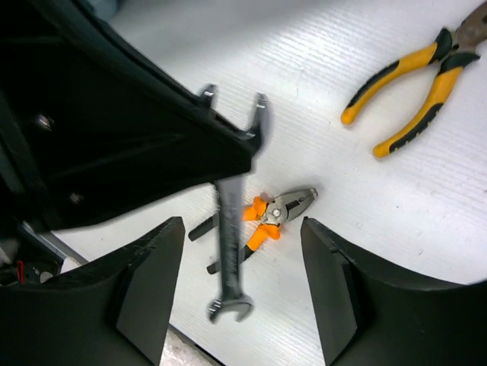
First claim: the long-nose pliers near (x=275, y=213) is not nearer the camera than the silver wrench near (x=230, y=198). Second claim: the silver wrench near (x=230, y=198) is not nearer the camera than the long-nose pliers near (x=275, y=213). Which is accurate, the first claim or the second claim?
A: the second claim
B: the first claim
B: the first claim
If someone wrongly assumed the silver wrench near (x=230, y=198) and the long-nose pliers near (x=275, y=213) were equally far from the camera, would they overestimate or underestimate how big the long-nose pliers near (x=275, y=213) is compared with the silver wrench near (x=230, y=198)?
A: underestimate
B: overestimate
A: underestimate
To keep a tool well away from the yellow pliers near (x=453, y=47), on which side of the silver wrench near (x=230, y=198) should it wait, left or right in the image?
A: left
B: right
A: left
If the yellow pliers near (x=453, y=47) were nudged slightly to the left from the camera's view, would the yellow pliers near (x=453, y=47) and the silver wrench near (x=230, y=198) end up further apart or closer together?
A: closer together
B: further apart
A: closer together
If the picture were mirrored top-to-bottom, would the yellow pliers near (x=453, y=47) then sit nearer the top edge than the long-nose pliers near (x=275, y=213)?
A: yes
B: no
B: no
